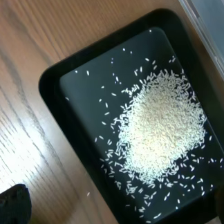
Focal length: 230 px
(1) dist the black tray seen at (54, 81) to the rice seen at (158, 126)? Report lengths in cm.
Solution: The segment joining the black tray seen at (54, 81) and the rice seen at (158, 126) has a length of 15 cm.
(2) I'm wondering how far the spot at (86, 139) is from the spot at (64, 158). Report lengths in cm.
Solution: The real-world distance between the spot at (64, 158) and the spot at (86, 139) is approximately 4 cm.
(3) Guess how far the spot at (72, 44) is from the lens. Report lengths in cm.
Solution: The spot at (72, 44) sits 30 cm from the camera.
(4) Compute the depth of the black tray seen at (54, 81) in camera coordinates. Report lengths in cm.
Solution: From the lens, the black tray seen at (54, 81) is about 30 cm away.
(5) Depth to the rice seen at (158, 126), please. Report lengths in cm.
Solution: The distance between the lens and the rice seen at (158, 126) is 31 cm.
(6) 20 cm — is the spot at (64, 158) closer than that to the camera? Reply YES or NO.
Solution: NO
